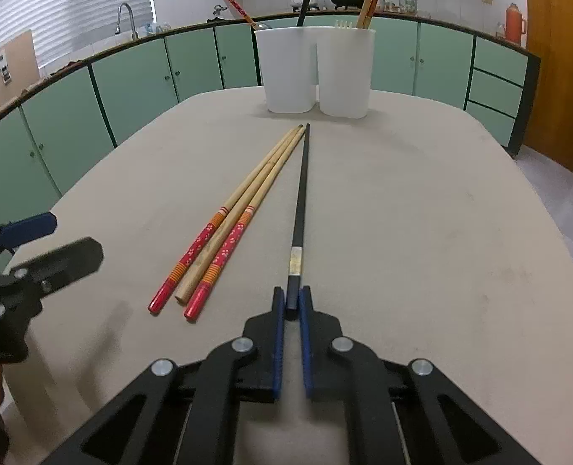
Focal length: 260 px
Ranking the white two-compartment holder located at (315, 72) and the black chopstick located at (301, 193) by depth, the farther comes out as the white two-compartment holder.
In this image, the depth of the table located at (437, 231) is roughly 15 cm.
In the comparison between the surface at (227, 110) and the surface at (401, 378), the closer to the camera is the surface at (401, 378).
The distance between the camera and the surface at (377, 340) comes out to 11 cm.
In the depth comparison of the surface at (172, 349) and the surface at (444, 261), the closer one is the surface at (172, 349).
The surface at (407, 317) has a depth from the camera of 12 cm.
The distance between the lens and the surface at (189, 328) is 12 cm.
